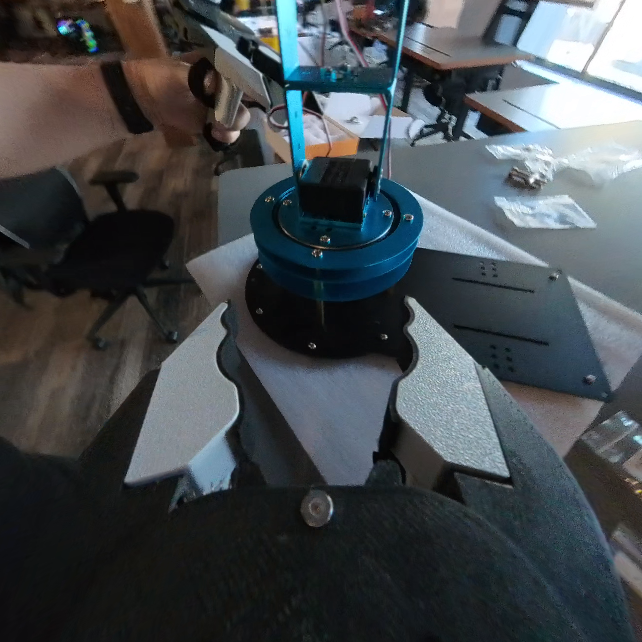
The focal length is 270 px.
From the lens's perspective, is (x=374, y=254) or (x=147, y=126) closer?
(x=374, y=254)

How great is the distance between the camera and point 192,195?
7.630ft

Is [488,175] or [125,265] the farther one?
[125,265]

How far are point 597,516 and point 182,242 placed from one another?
2.251 m

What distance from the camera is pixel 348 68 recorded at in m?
0.140

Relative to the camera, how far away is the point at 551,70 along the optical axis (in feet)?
10.541

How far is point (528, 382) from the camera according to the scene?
186mm

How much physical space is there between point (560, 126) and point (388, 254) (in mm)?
1990

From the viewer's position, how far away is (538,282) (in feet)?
0.787

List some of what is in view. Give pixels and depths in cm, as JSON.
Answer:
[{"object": "black plate", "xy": [504, 312], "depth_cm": 22.1}, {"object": "blue uprights", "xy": [293, 114], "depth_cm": 15.5}, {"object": "wood floor", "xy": [69, 382], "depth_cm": 134.9}, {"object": "black office chair", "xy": [114, 243], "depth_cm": 123.3}, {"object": "white foam sheet", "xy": [323, 399], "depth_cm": 18.8}, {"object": "black servo", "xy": [333, 194], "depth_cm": 16.3}]

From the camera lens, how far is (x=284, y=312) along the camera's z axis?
225mm

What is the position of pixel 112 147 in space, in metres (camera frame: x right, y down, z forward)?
(-2.233, -1.858, 2.881)

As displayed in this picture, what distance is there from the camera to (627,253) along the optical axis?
27.1cm

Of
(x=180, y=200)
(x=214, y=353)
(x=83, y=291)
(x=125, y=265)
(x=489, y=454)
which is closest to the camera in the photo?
(x=489, y=454)

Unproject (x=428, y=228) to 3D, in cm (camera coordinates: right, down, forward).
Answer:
(11.9, -10.2, 29.6)

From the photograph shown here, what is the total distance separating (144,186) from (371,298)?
2.988m

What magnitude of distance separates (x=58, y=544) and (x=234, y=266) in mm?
242

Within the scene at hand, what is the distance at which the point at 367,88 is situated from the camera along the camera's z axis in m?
0.133
